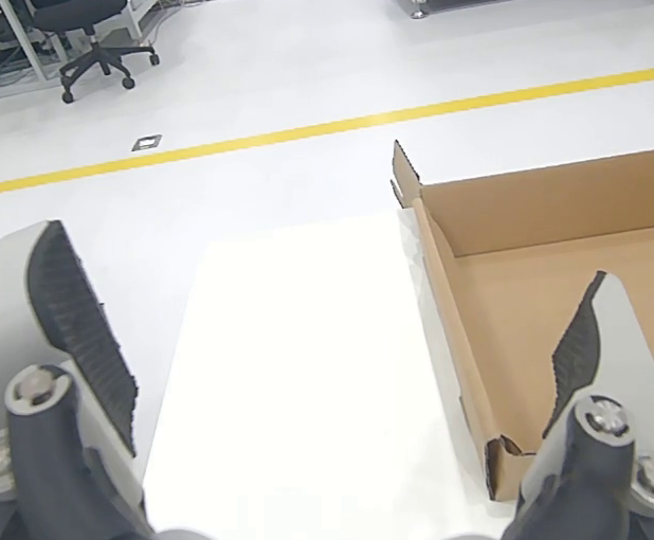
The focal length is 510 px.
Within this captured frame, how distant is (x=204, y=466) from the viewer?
333 mm

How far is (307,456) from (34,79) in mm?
3824

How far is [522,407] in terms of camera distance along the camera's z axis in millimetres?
323

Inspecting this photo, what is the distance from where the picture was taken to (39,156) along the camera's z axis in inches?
95.25

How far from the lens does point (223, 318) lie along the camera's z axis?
42.9 centimetres

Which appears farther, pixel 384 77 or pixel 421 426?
pixel 384 77

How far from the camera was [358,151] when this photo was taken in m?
1.974

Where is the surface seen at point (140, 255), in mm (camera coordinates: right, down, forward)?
(-639, -48, 1722)

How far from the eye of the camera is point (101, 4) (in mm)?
2769

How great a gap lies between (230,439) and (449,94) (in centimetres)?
214.2

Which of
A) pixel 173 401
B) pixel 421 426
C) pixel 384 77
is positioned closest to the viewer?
pixel 421 426

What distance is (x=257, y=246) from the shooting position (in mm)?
491

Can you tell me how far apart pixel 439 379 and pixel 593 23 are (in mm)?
2796

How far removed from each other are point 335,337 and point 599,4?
3065 mm

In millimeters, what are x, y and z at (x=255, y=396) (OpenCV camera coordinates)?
(-51, 90, 366)

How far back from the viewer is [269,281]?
45.3cm

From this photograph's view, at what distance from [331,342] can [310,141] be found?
1.778 m

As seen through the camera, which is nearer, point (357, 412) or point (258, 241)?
point (357, 412)

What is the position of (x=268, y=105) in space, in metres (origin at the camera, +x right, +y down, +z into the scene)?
(-0.282, -0.792, 2.404)

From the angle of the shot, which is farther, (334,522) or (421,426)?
(421,426)

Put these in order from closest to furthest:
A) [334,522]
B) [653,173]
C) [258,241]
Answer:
1. [334,522]
2. [653,173]
3. [258,241]

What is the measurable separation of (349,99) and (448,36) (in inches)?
30.50

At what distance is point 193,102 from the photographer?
2.596 meters
